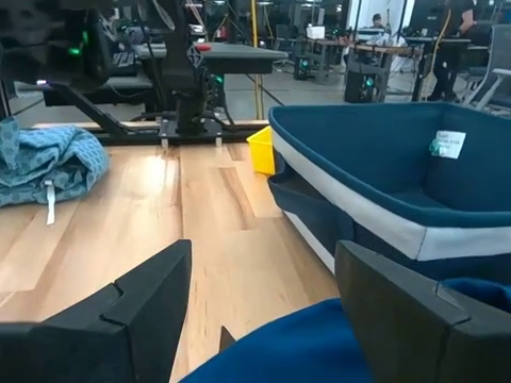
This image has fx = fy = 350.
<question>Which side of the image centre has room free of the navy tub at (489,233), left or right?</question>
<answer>left</answer>
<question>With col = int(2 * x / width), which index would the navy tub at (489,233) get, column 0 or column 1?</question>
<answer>column 1</answer>
